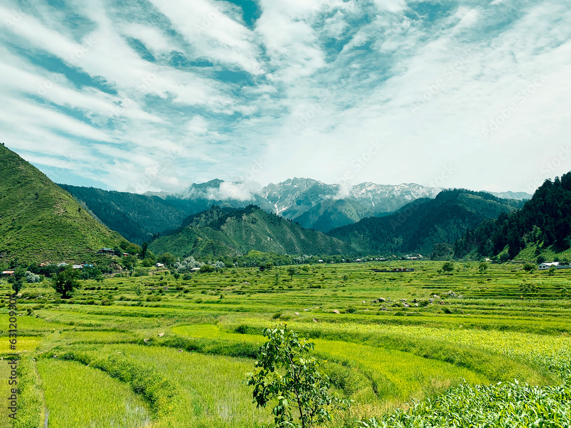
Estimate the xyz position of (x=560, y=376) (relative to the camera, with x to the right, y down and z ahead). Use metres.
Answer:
(19.51, 11.52, 19.72)

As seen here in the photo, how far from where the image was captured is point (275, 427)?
34.3 ft

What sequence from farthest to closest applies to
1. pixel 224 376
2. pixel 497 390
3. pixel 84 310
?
pixel 84 310 > pixel 224 376 > pixel 497 390

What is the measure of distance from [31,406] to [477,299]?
74248 millimetres

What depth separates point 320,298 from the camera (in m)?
71.0

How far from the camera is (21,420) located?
16.9 metres

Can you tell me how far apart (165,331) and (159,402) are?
22.6 m

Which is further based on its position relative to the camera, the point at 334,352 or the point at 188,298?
the point at 188,298

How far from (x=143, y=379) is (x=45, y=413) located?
616 cm

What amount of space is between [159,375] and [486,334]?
37060 mm

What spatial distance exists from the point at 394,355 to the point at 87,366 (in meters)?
30.5

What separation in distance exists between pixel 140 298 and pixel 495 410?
8043 cm

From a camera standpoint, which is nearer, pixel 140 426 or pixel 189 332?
pixel 140 426

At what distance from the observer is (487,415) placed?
10.9 m

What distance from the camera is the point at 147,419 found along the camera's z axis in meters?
18.1

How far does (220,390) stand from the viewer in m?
21.4

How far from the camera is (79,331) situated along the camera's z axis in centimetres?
4362

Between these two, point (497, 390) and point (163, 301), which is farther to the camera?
point (163, 301)

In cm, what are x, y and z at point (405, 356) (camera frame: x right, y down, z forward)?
(1201, 1424, 2778)

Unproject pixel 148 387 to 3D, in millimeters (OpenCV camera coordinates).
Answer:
(-10769, 13590, 21797)

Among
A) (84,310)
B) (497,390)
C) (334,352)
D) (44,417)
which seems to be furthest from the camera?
(84,310)

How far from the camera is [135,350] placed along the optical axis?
32188mm

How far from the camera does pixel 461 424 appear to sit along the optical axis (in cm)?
1078
